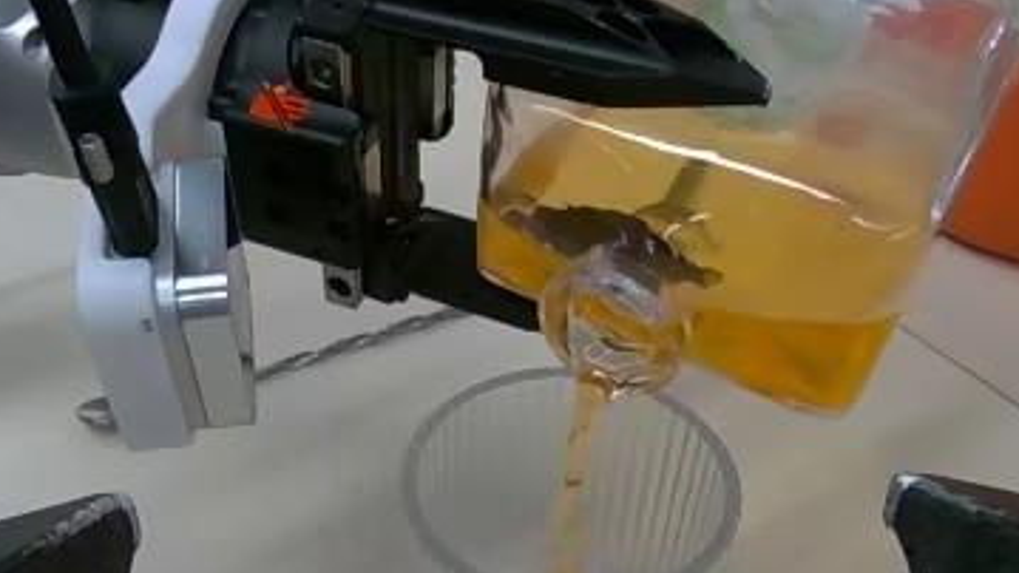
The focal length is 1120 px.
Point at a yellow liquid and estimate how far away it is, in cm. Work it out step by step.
Position in the image: (801, 234)
Opposite edges: (531, 145), (897, 301)
Apparent span = sqrt((897 - 531)^2 + (301 - 145)^2) = 398 px
True span: about 7.4 cm
Distance from the camera = focal length * true span / apparent span = 1120 * 7.4 / 398 = 20.8 cm
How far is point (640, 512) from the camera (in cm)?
24.5
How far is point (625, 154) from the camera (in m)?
0.205
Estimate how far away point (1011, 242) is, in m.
0.417
